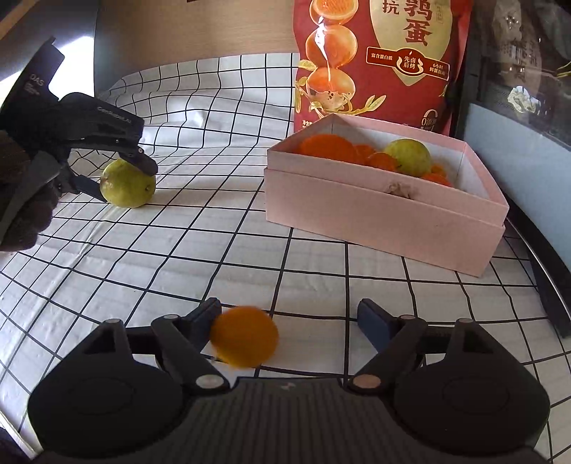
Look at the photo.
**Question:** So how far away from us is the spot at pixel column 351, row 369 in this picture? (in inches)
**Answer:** I'd estimate 5.1in.

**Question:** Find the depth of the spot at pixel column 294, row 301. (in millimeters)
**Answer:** 168mm.

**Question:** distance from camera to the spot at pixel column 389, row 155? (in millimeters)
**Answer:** Estimated at 280mm.

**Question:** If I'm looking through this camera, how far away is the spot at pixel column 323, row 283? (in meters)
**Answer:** 0.181m.

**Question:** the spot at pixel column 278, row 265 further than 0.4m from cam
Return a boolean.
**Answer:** False

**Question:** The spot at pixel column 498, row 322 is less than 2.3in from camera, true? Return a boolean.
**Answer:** False

